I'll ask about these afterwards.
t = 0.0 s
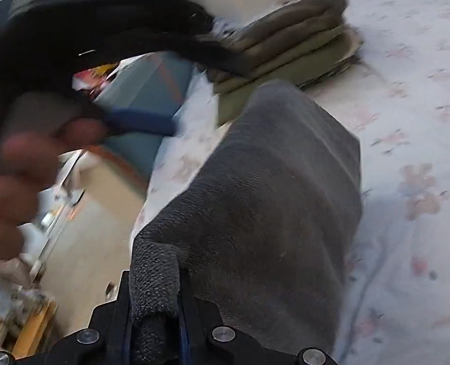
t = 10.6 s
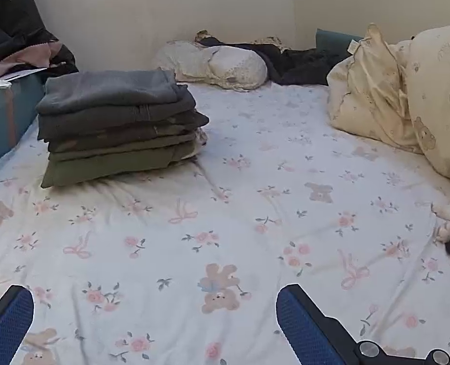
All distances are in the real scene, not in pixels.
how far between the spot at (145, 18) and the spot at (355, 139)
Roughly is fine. 124 centimetres
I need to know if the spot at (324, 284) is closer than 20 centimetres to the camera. no
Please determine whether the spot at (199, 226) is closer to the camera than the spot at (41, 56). yes
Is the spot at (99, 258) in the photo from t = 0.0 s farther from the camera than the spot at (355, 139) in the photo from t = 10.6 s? yes
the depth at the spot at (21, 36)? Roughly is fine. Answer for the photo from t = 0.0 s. 9 centimetres
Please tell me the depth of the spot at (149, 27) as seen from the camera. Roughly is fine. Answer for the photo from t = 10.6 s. 140 centimetres
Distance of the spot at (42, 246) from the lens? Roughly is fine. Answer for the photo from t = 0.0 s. 206 centimetres
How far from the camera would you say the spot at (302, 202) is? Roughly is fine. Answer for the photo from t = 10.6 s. 48 centimetres
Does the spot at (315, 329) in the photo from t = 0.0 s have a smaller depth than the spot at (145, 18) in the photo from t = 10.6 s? yes
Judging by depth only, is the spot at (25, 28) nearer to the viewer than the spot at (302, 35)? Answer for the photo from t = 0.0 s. yes
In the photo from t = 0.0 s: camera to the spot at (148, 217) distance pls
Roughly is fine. 54 centimetres
